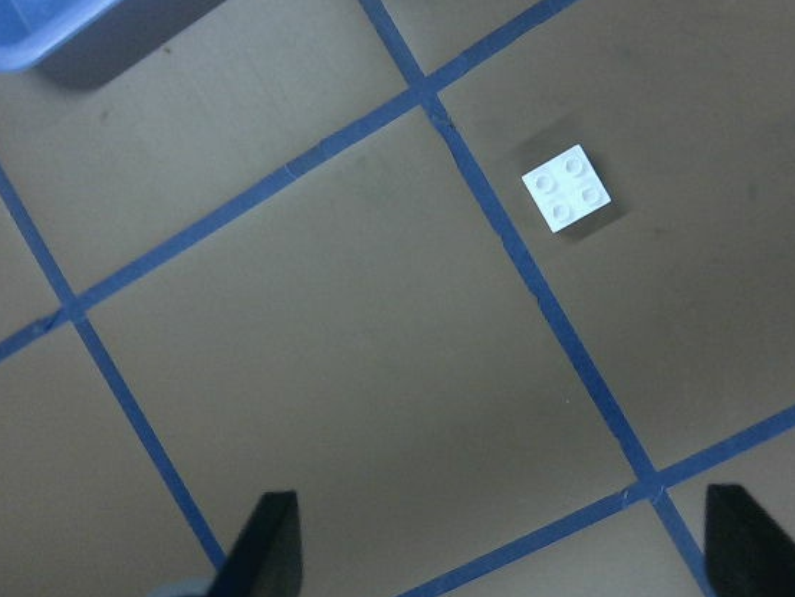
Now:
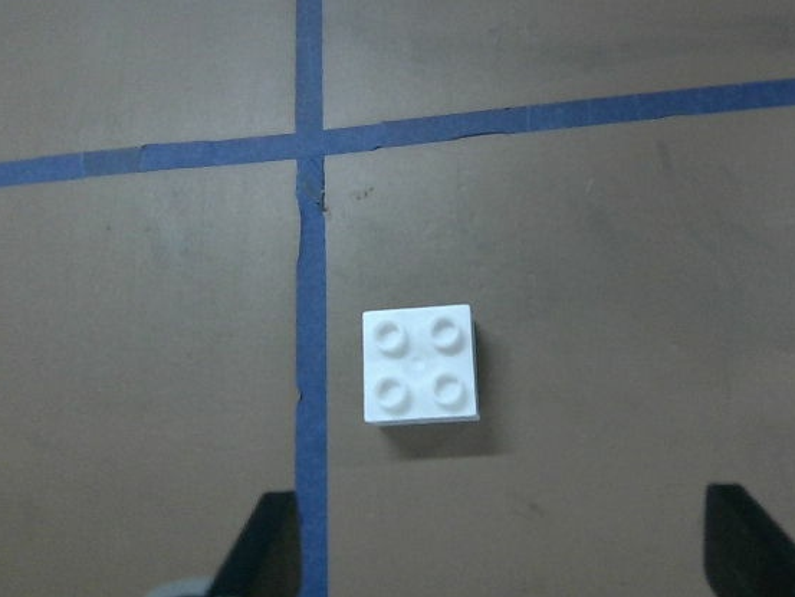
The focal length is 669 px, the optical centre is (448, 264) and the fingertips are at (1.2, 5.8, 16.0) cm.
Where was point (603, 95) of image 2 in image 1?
out of view
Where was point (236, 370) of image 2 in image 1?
[457, 241]
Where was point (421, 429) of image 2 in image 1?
[583, 221]
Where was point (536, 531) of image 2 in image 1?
[665, 242]
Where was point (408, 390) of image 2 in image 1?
[569, 206]
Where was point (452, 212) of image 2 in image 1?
[533, 91]
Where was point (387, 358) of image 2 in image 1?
[548, 195]
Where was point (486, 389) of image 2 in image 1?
[606, 183]
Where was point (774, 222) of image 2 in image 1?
[730, 1]
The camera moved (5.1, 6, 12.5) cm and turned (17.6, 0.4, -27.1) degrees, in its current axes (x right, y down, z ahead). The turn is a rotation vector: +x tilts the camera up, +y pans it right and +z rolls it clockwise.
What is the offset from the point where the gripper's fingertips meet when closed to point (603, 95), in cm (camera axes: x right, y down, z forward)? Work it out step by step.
In image 1: out of view, so can't triangulate
Estimated depth ≈ 22.9 cm
Right of the camera = (x − centre x) × depth ÷ focal length = (603 − 448) × 22.9 ÷ 669 = 5.3 cm
Down from the camera = (y − centre y) × depth ÷ focal length = (95 − 264) × 22.9 ÷ 669 = -5.8 cm
From the fingertips = (right, down, depth) − fingertips = (5.3, -5.8, 22.9) − (1.2, 5.8, 16.0) = (4.1, -11.6, 6.9) cm
If I closed now, would that point be between the fingertips? no
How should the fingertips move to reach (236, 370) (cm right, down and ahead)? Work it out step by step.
In image 1: (457, 241)
Lens distortion: small
Corrected for the turn = (457, 241) rotated by (-17.6, -0.4, 27.1) degrees = (413, 449)
Parallax in x = 413 − 236 = 177 px
Pixels from centre = 413 − 448 = -35 px
Depth = (focal length × move right − pixels from centre × move ahead) ÷ parallax = (669 × 5.1 − (-35) × 12.5) ÷ 177 = (3411.9 − (-437.5)) ÷ 177 = 3849.4 ÷ 177 = 21.7 cm
Right of the camera = (x − centre x) × depth ÷ focal length = (236 − 448) × 21.7 ÷ 669 = -6.9 cm
Down from the camera = (y − centre y) × depth ÷ focal length = (370 − 264) × 21.7 ÷ 669 = 3.4 cm
From the fingertips = (right, down, depth) − fingertips = (-6.9, 3.4, 21.7) − (1.2, 5.8, 16.0) = (-8.1, -2.4, 5.7) cm
If I closed now, would that point be between the fingertips? no
